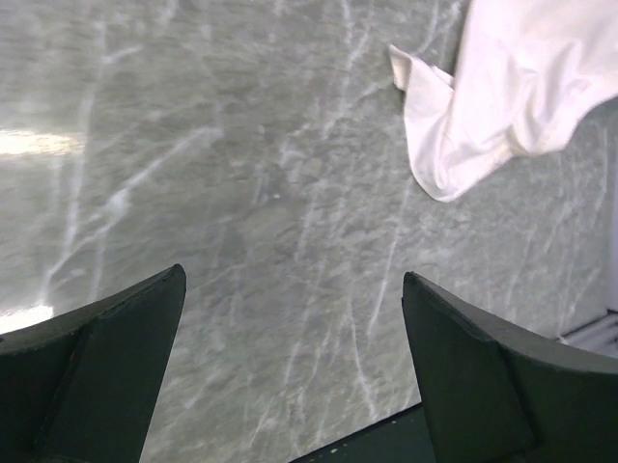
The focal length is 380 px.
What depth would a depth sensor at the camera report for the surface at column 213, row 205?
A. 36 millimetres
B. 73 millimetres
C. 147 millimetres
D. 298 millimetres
D
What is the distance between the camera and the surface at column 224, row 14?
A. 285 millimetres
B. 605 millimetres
A
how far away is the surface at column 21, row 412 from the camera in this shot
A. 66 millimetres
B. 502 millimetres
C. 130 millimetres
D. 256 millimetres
A
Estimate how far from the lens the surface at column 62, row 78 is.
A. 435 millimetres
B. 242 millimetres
B
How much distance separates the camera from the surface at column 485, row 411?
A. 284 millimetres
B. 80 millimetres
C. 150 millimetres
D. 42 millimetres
B
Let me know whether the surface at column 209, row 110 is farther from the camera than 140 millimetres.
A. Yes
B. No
A
